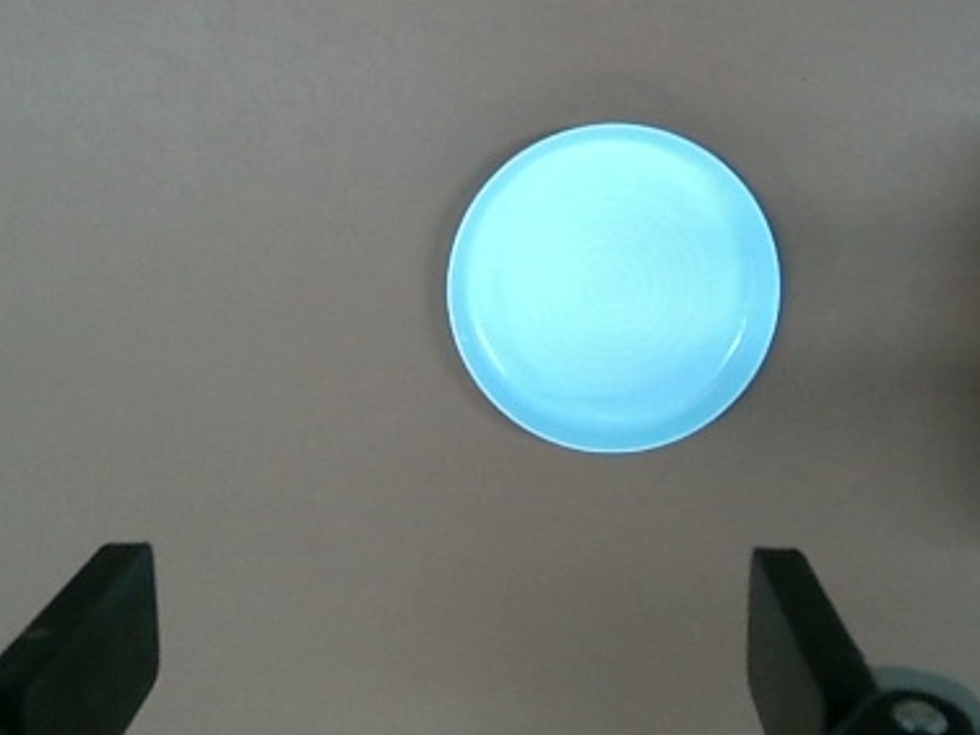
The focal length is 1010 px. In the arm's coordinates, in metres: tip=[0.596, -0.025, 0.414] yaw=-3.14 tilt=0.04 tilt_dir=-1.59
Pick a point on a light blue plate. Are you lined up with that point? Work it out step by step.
Light blue plate: pixel (614, 263)
Spot straight below the gripper: (498, 300)
Offset right in the picture ~ 0.066 m
Offset up in the picture ~ 0.020 m
Picture right, in the arm's axes = (cos(yaw), sin(yaw)) = (cos(-3.14), sin(-3.14)) = (-1.000, -0.002)
Picture up, in the arm's axes = (-sin(yaw), cos(yaw)) = (0.002, -1.000)
Move = offset right * picture right + offset up * picture up = 0.066 * (-1.000, -0.002) + 0.020 * (0.002, -1.000) = (-0.066, -0.020) m
New position = tip + move = (0.596, -0.025) + (-0.066, -0.020) = (0.530, -0.045) m
Distance to move = sqrt((-0.066)**2 + (-0.020)**2) = 0.069 m
Lined up (within 0.02 m)? 0.069 >= 0.02, so no
